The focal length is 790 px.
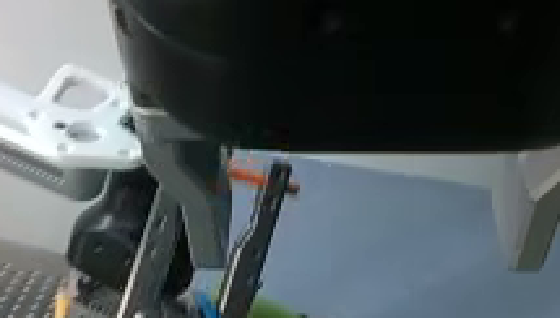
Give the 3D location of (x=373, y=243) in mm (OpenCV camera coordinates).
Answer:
(111, 100, 931)

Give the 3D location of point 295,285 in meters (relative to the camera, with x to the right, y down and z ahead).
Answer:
(0.016, 0.127, 0.790)

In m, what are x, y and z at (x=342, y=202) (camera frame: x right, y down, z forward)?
(0.082, 0.056, 1.033)

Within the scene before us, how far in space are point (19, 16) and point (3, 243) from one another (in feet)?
2.39

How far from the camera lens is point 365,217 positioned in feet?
3.29

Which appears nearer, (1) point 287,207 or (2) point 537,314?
(2) point 537,314

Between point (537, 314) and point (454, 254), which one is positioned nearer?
point (537, 314)

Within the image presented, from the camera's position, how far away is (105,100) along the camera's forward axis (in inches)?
13.65

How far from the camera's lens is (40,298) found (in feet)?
1.77

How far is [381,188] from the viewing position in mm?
1110

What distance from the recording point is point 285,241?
2.900ft

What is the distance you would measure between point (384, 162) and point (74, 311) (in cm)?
89.3

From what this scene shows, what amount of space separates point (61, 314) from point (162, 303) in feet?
0.81

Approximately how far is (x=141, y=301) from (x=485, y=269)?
794 mm

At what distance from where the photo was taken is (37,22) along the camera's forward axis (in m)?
1.28

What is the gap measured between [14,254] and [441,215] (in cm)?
61.8

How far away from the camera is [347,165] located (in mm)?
1181

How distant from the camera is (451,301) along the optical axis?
2.755 ft

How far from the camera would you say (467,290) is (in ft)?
2.86

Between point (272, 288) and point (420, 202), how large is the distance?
1.271ft

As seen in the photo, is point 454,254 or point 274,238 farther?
point 454,254
